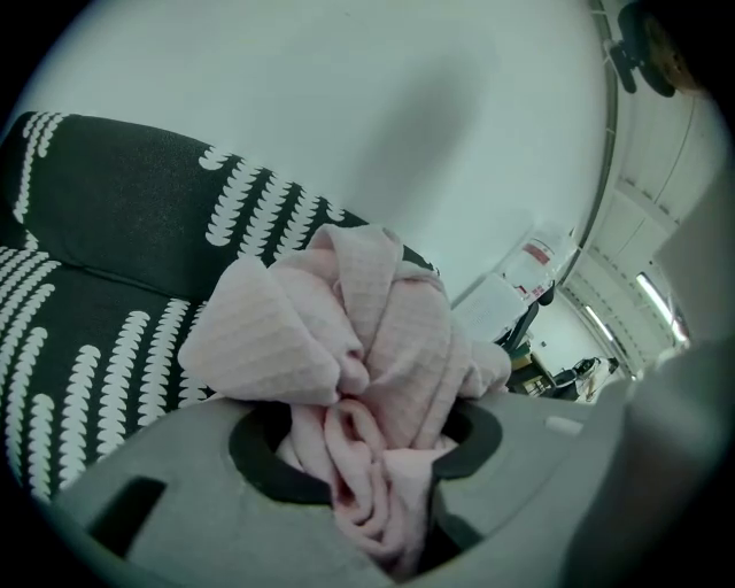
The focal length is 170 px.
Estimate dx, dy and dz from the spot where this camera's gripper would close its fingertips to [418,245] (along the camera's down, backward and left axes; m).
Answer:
(-0.216, -0.466, -0.169)

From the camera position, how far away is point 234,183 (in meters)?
0.230

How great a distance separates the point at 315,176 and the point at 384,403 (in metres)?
0.408

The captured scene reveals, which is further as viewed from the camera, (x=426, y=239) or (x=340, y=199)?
(x=426, y=239)

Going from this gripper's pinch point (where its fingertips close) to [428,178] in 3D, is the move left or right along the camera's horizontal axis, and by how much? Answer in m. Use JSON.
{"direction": "right", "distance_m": 0.164}

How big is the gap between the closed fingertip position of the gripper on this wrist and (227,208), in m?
0.349

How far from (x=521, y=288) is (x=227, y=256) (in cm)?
125.1

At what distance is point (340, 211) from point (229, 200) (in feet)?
0.749

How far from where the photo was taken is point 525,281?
30.44 inches

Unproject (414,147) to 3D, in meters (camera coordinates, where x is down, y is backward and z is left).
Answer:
(-0.355, -0.345, -0.115)

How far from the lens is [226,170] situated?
0.704 feet

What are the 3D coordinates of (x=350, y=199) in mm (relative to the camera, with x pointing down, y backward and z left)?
(-225, -389, 40)

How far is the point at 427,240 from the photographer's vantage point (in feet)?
1.900

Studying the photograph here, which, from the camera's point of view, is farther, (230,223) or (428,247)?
(428,247)

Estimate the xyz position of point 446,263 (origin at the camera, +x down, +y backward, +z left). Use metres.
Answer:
(-0.124, -0.706, -0.340)

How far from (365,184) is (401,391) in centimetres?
43.0

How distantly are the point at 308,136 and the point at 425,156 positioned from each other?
0.955 feet

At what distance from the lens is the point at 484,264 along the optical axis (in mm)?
847

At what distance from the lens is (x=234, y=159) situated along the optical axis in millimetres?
223

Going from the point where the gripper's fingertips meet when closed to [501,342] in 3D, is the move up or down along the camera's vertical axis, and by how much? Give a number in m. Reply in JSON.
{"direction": "down", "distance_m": 0.332}

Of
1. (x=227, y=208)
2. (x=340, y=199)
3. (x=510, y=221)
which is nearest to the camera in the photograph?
(x=227, y=208)

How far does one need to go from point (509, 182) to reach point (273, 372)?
0.899 m

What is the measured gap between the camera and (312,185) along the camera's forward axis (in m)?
0.334

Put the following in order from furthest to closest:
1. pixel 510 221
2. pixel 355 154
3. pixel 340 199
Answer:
pixel 510 221 > pixel 340 199 > pixel 355 154

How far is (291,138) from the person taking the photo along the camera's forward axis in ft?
0.825

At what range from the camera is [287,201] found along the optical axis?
295 mm

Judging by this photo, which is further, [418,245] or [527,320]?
[527,320]
